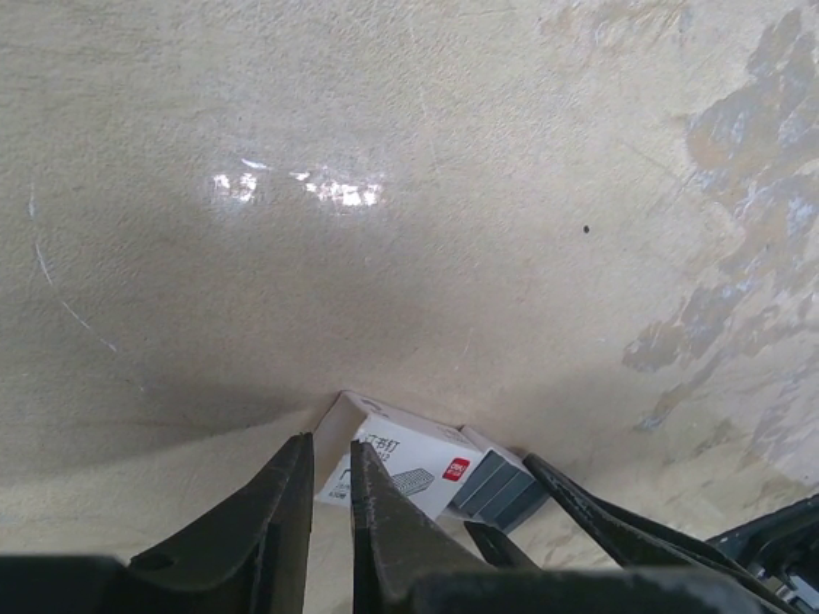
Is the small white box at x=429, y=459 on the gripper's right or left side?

right

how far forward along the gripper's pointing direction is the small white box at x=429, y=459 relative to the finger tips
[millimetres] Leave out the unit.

10

